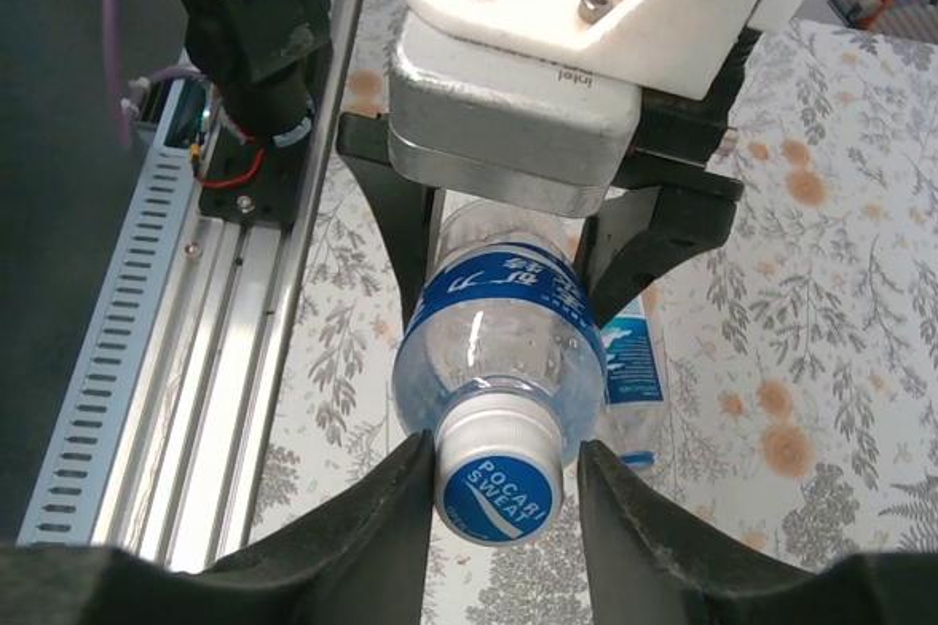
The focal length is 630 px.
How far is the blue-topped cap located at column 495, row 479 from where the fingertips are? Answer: 13 millimetres.
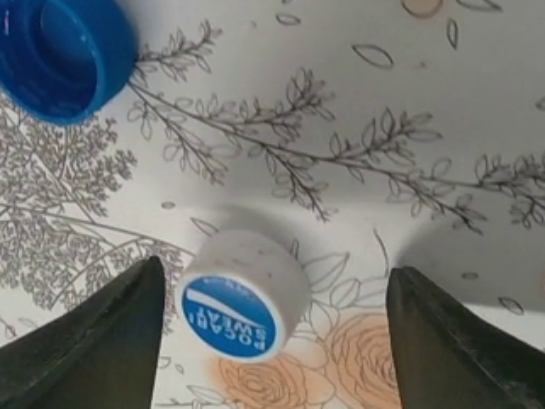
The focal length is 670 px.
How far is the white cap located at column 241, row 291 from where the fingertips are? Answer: 9 millimetres.
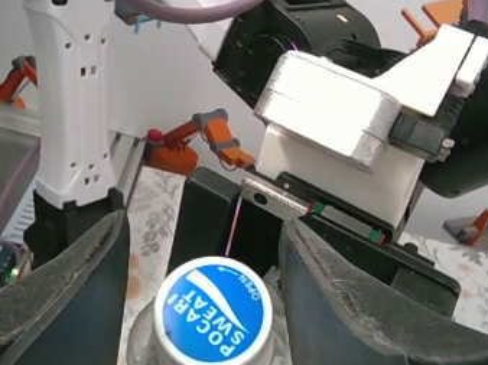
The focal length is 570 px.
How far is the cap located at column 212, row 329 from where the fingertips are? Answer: 27 millimetres.
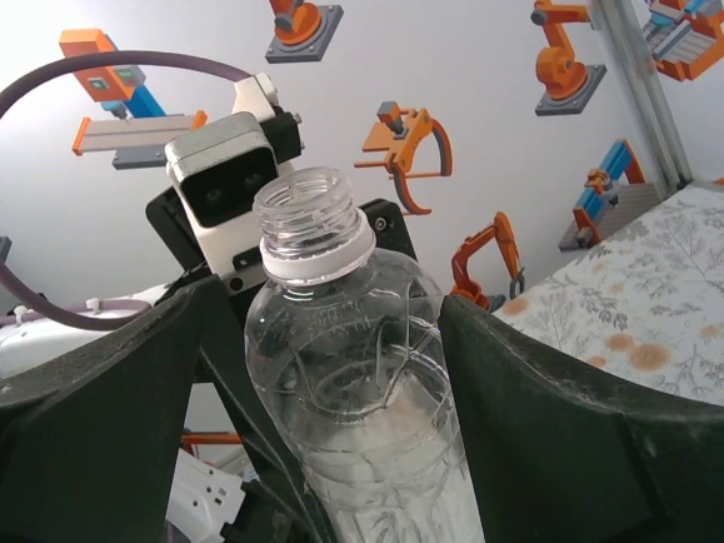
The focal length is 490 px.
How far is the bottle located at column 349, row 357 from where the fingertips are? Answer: 18 millimetres.
